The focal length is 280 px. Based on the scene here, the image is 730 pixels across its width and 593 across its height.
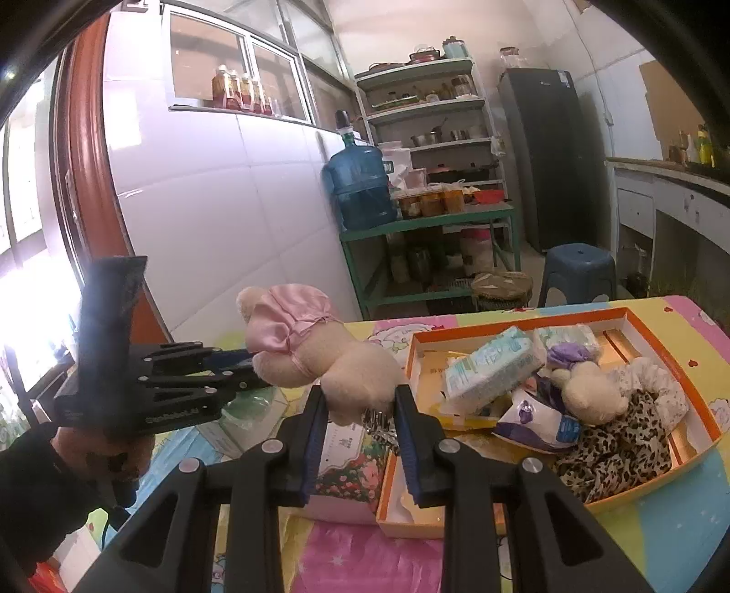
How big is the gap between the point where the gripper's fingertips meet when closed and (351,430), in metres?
0.075

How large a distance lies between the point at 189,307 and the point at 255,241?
301 mm

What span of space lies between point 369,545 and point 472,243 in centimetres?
178.4

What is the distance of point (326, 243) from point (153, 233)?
0.798 metres

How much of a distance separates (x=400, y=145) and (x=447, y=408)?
227.1cm

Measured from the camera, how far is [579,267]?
2.501 ft

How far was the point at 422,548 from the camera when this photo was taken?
139 millimetres

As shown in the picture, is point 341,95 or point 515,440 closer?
point 515,440

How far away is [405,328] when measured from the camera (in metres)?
0.411

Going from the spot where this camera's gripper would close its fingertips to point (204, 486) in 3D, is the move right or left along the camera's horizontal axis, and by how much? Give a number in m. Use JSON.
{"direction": "left", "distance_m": 0.047}

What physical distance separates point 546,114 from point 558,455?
7.449 ft

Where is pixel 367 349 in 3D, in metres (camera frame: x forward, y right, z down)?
(0.126, 0.003, 0.014)

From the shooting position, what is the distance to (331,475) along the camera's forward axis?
0.522 ft

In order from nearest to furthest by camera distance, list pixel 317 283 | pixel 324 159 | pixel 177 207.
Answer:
pixel 177 207
pixel 317 283
pixel 324 159

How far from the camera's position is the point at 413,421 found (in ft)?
0.307

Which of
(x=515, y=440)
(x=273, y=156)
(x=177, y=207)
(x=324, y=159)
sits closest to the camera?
(x=515, y=440)

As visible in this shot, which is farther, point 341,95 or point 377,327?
point 341,95

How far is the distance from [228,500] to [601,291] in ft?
3.935

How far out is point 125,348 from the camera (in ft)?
0.440

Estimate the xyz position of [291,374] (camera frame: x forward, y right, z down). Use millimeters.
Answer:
(124, -32, 26)

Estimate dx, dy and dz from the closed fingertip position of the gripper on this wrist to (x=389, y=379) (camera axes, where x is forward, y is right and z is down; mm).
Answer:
(-12, 11, -10)

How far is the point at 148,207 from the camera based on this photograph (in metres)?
0.408

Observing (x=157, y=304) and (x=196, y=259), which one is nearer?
(x=157, y=304)

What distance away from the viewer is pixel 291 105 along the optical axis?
3.807ft

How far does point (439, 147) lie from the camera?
186.3 centimetres

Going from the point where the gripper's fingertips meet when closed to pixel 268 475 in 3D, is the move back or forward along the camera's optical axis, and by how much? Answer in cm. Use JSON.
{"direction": "back", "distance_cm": 6.1}

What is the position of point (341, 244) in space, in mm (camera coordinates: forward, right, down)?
(1297, -96, -352)
